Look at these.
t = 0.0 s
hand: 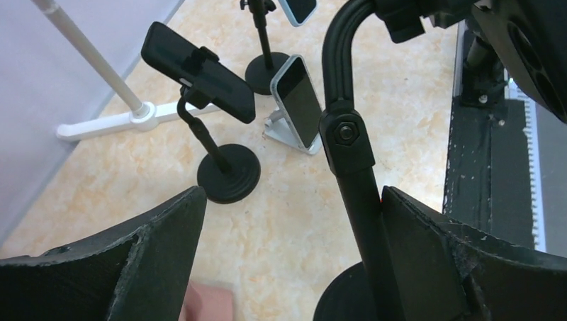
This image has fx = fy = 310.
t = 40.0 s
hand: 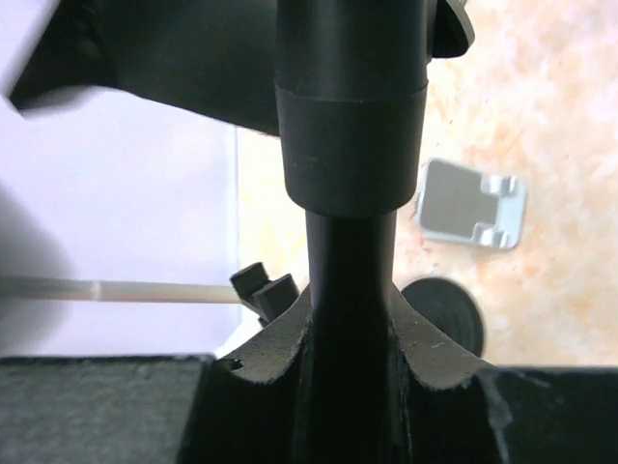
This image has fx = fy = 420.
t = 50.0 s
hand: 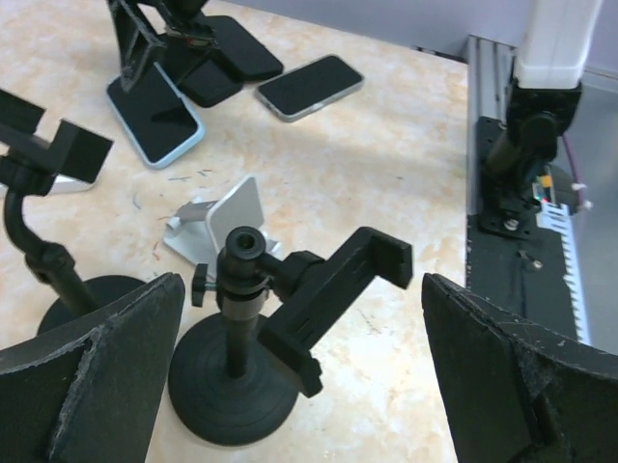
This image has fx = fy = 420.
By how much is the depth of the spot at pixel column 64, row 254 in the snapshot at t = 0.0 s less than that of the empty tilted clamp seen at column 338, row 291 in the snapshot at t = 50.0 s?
3.9 inches

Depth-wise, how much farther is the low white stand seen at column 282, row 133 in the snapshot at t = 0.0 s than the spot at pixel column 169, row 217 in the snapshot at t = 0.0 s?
17.6 inches

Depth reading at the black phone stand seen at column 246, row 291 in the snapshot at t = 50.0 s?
7.9 inches

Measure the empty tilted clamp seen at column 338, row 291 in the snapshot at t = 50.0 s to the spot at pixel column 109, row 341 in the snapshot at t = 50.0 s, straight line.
3.8 inches

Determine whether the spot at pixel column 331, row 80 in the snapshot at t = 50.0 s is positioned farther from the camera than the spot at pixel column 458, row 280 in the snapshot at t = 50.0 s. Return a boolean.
True

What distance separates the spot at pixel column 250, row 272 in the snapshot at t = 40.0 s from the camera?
12.9 inches

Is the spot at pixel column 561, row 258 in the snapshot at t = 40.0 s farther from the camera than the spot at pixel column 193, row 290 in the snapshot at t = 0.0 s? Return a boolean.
False

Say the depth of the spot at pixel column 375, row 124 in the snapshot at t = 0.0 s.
21.4 inches

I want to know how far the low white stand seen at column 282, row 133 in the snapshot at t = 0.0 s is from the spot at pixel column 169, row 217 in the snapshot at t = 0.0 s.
17.9 inches

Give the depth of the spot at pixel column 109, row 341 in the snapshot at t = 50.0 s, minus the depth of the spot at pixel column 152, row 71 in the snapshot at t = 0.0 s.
-24.6 inches

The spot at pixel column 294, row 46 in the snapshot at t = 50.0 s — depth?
24.8 inches

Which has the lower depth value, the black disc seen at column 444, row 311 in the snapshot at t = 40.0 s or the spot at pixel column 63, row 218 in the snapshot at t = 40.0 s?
The black disc seen at column 444, row 311 in the snapshot at t = 40.0 s

